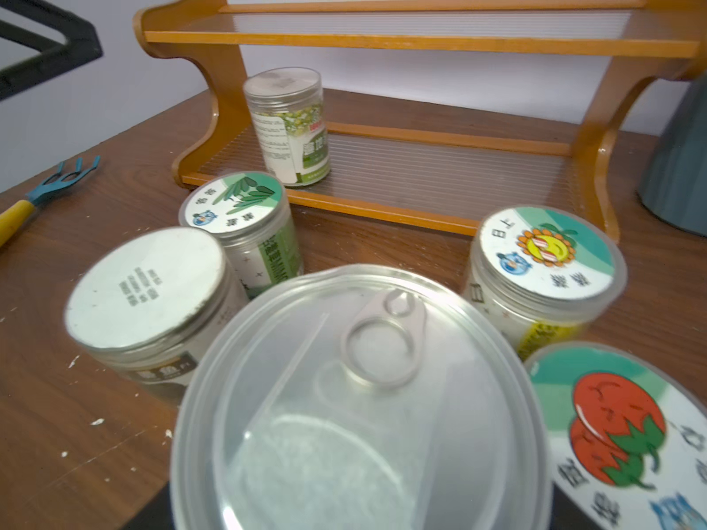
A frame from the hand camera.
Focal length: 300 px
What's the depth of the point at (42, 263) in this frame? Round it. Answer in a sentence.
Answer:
The point at (42, 263) lies at roughly 34 cm from the camera.
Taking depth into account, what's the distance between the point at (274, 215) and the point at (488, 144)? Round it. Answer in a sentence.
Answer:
The vector from the point at (274, 215) to the point at (488, 144) has a length of 33 cm.
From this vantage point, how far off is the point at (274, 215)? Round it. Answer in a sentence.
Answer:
The point at (274, 215) appears at a camera distance of 23 cm.
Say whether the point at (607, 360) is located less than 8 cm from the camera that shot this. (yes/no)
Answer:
No
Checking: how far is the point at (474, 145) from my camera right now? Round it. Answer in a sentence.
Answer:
The distance between the lens and the point at (474, 145) is 42 cm.
